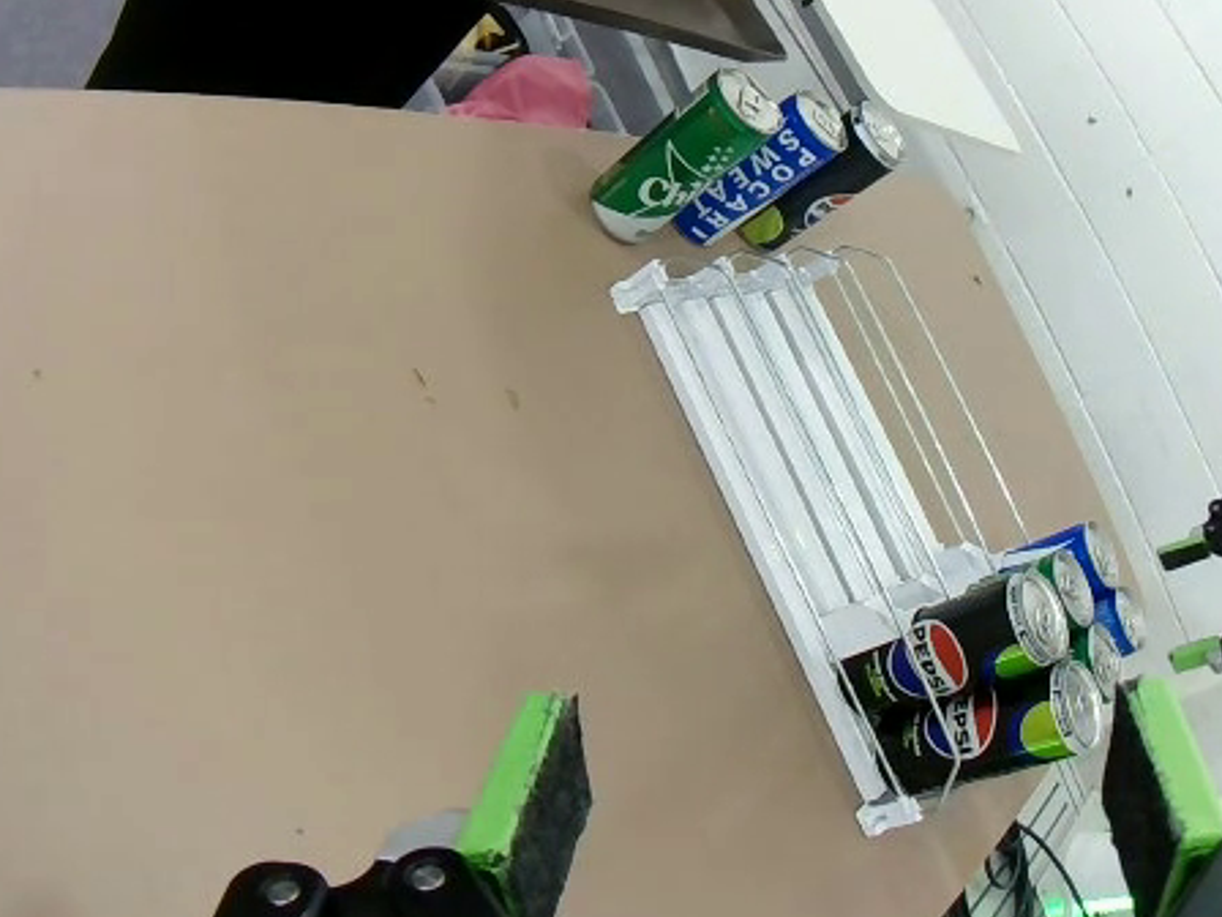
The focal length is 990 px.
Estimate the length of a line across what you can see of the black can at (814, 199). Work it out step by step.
True span ≈ 14.0 cm
Opposite edges: (767, 250), (891, 119)
Span in pixels = √((891 - 767)² + (250 - 119)²) = 180 px
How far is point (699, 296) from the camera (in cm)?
66.6
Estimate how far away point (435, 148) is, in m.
0.551
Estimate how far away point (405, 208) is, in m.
0.516
